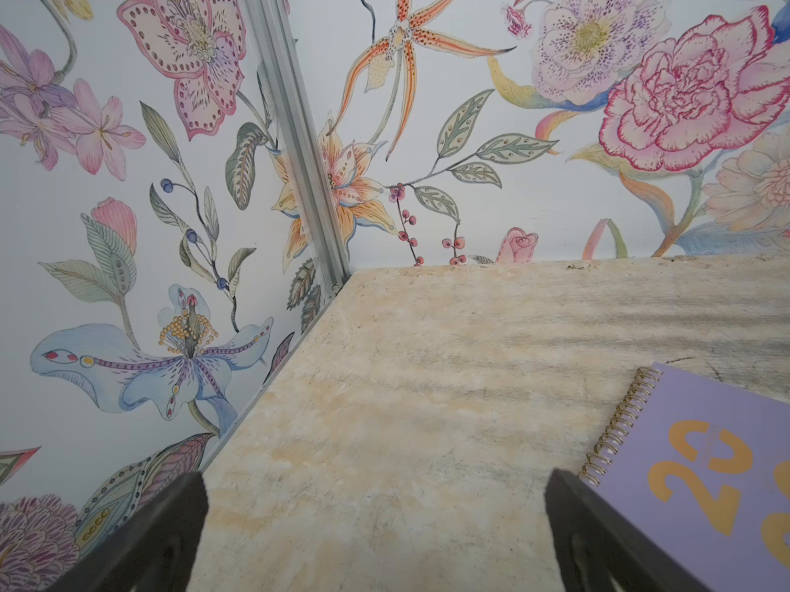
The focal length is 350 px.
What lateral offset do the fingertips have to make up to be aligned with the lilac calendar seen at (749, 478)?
Right: 7.8 inches
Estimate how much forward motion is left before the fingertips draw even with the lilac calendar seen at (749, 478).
2.5 inches
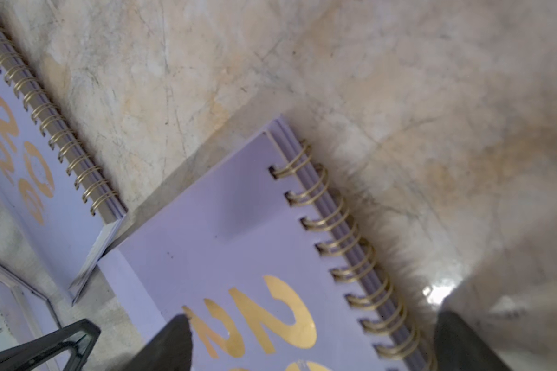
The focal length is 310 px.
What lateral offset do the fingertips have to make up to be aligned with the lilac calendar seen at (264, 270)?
Left: 0.7 inches
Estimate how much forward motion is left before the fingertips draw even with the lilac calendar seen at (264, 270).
0.7 inches
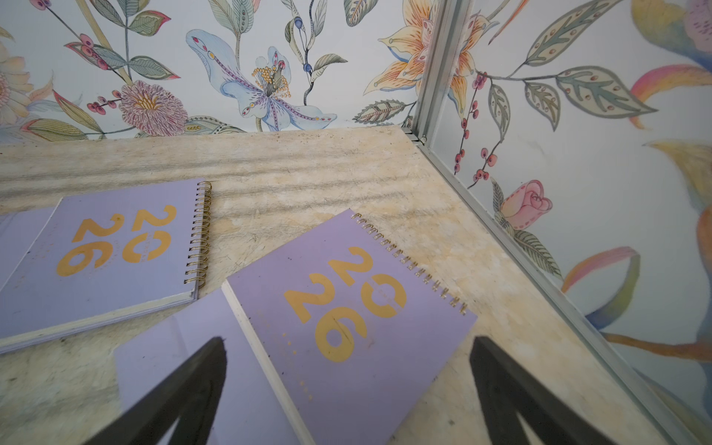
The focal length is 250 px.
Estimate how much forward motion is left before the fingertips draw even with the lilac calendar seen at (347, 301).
3.4 inches
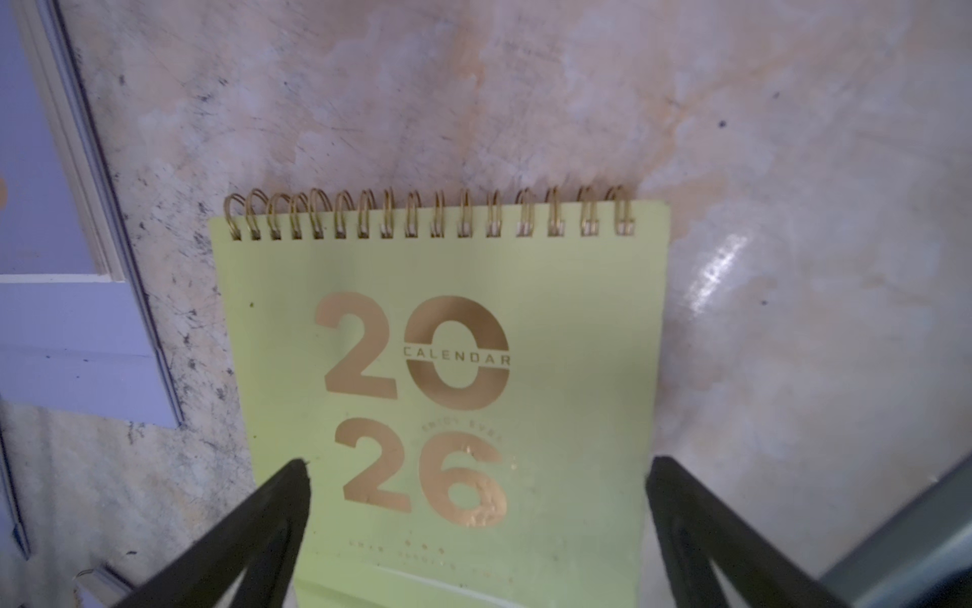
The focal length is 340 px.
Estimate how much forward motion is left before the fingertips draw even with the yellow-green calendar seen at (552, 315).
0.9 inches
